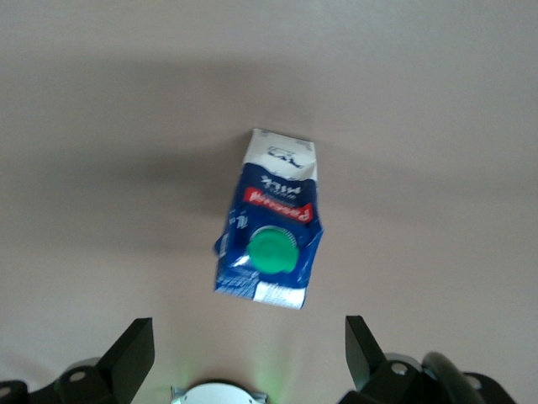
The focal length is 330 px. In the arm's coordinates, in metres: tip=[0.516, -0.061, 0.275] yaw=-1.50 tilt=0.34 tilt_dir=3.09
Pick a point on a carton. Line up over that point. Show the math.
Carton: pixel (270, 223)
Where the gripper would land: (258, 242)
Error right in the image ≈ 0.008 m
Error up in the image ≈ 0.006 m
Image right, in the arm's axes = (cos(yaw), sin(yaw)) = (cos(-1.50), sin(-1.50)) = (0.071, -0.997)
Image up, in the arm's axes = (-sin(yaw), cos(yaw)) = (0.997, 0.071)
Move = error right · image right + error up · image up = 0.008 · (0.071, -0.997) + 0.006 · (0.997, 0.071) = (0.007, -0.008) m
New position = tip + move = (0.516, -0.061) + (0.007, -0.008) = (0.523, -0.069) m
Length of the move = √(0.007² + (-0.008)²) = 0.011 m
Already lined up (within 0.02 m)? 0.011 < 0.02, so yes
